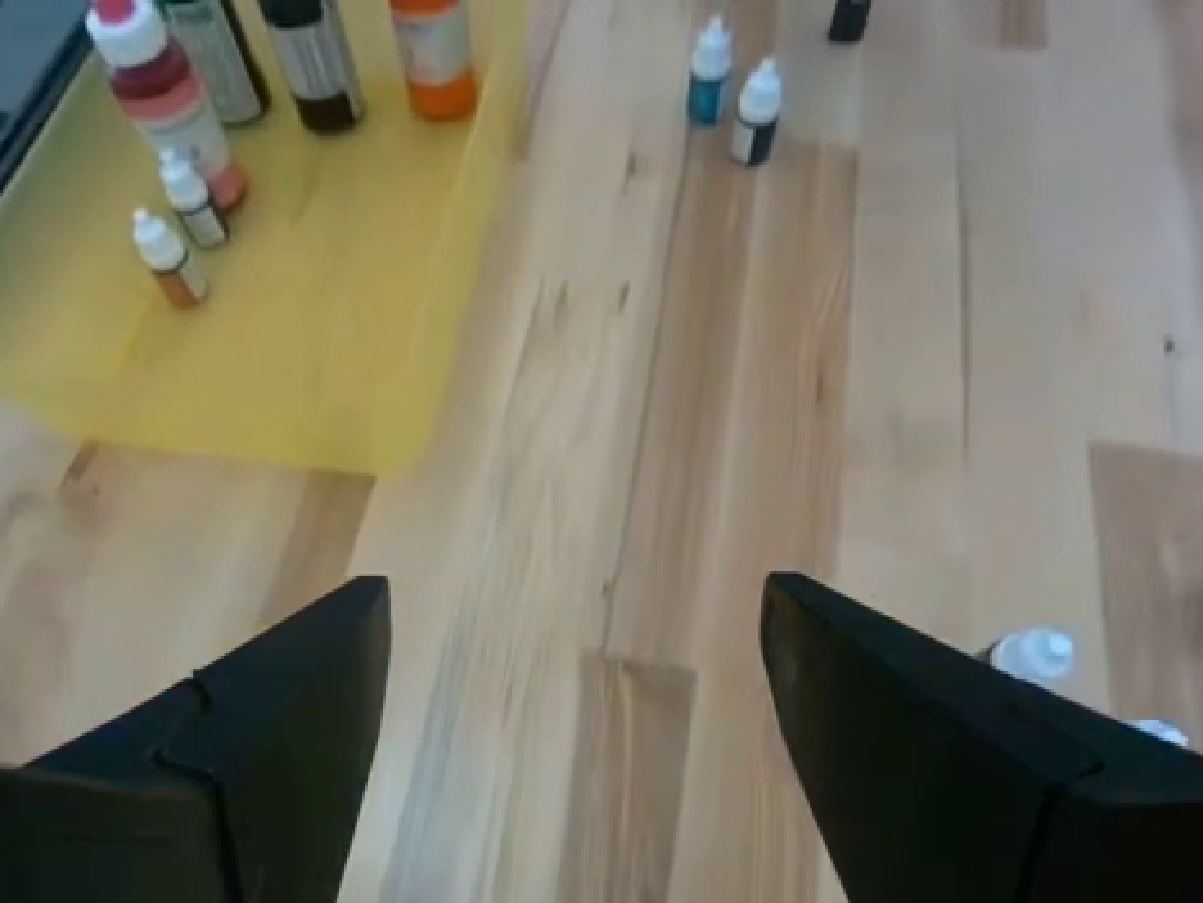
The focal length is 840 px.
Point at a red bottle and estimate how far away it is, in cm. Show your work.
Location: (155, 86)
Opposite edges: (133, 122), (199, 83)
Size in the image = sqrt((199 - 133)**2 + (122 - 83)**2) = 77 px
Actual size ~ 3.2 cm
Depth = focal length * actual size / size in the image = 840 * 3.2 / 77 = 34.9 cm
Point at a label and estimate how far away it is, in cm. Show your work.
Location: (435, 47)
Opposite edges: (401, 52), (470, 40)
Size in the image = sqrt((470 - 401)**2 + (52 - 40)**2) = 70 px
Actual size ~ 3.2 cm
Depth = focal length * actual size / size in the image = 840 * 3.2 / 70 = 38.4 cm
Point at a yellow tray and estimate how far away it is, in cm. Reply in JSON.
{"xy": [291, 374], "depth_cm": 35.7}
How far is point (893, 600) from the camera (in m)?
0.289
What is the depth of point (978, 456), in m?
0.311
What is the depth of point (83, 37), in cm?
45.6
